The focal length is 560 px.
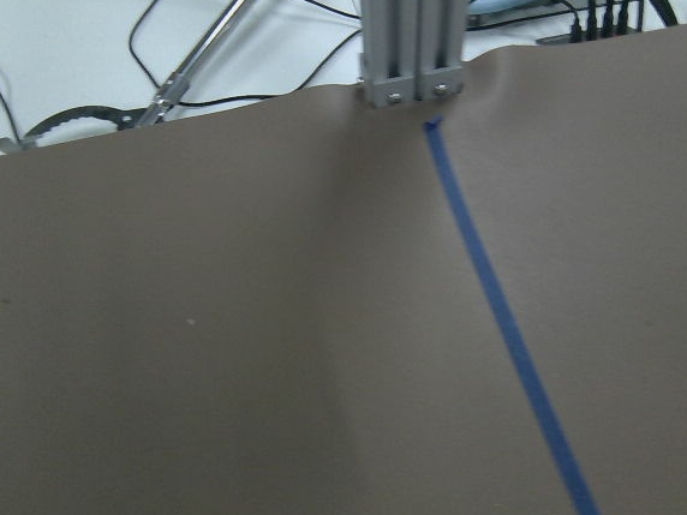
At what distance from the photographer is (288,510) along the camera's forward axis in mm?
279

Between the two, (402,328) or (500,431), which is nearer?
(500,431)

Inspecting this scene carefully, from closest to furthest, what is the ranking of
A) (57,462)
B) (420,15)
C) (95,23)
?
(57,462) → (420,15) → (95,23)

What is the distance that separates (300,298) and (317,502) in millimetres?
109

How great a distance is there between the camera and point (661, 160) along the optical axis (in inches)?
13.04

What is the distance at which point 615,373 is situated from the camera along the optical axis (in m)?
0.287

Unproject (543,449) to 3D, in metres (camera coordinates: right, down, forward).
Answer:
(0.100, 0.096, 0.277)

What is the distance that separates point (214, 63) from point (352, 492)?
1.486 feet

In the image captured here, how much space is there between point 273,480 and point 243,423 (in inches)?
1.33

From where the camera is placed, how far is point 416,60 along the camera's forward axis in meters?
0.361

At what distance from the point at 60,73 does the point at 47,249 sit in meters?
0.301

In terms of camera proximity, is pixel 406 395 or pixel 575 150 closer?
pixel 406 395

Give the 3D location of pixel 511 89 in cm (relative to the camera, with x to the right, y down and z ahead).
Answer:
(11.1, -11.1, 36.6)

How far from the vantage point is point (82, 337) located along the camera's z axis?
0.330 m

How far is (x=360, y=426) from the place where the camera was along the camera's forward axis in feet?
0.960

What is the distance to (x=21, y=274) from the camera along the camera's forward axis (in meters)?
0.351

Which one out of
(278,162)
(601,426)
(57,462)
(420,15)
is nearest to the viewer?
(601,426)

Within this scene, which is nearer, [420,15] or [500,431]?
[500,431]

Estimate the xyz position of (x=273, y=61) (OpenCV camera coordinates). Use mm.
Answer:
(-71, -199, 567)

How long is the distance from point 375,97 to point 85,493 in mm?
289

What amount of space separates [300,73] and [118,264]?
0.297 m

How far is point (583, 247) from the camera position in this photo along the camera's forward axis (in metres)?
0.317

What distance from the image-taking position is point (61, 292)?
13.52 inches
